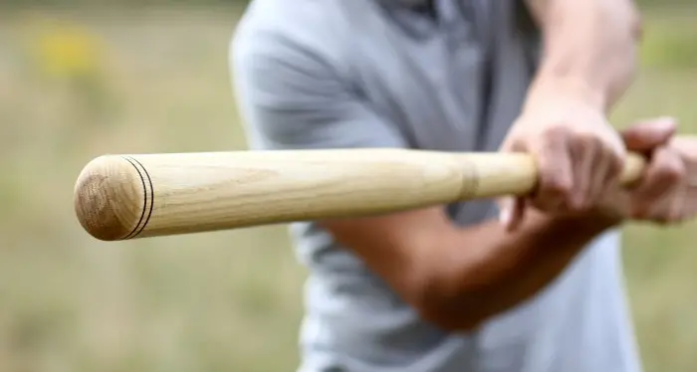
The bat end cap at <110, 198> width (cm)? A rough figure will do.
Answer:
6
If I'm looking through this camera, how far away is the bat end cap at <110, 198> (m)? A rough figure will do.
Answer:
1.09
